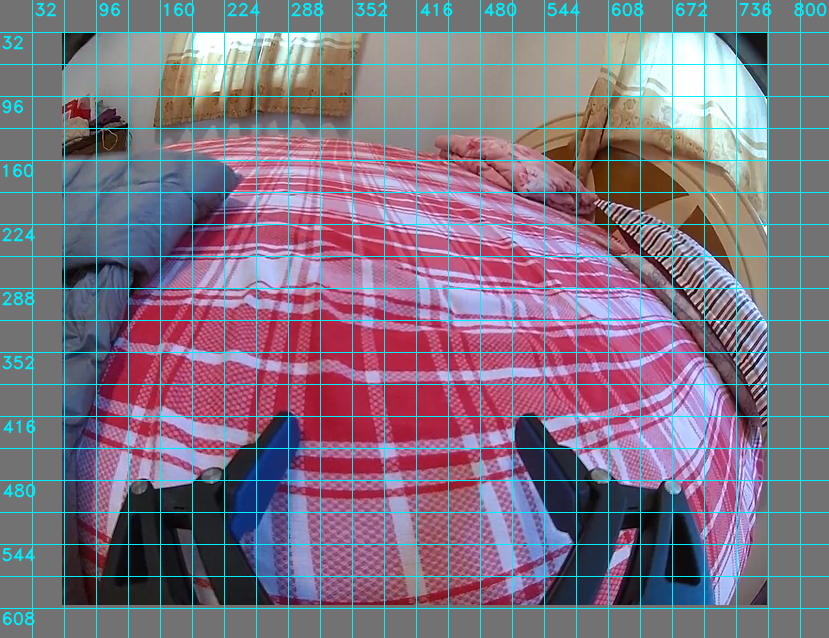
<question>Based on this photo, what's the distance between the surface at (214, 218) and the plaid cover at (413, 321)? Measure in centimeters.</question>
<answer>25.4</answer>
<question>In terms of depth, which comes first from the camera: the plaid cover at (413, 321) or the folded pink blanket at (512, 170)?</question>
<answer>plaid cover</answer>
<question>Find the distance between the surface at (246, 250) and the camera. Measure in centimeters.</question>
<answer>20.7</answer>
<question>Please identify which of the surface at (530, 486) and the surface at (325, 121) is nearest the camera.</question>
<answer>surface at (530, 486)</answer>
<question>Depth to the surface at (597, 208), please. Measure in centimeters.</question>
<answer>97.1</answer>
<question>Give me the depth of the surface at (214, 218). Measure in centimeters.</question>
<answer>25.0</answer>
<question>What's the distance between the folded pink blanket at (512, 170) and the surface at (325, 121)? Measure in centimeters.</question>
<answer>156.7</answer>
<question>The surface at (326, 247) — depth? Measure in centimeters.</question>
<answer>23.2</answer>
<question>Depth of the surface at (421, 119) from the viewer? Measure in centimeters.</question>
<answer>179.3</answer>
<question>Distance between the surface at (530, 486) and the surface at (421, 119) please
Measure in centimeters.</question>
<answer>229.5</answer>
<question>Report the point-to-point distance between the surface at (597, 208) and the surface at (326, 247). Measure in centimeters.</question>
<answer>118.8</answer>
